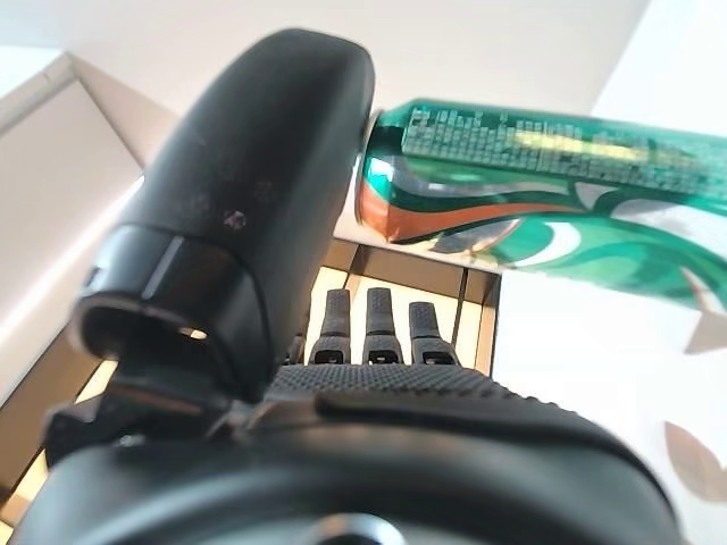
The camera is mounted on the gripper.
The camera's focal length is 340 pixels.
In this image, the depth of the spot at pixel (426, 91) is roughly 394 mm.
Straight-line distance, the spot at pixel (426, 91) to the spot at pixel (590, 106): 165 mm.
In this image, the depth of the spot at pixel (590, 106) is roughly 345 mm.
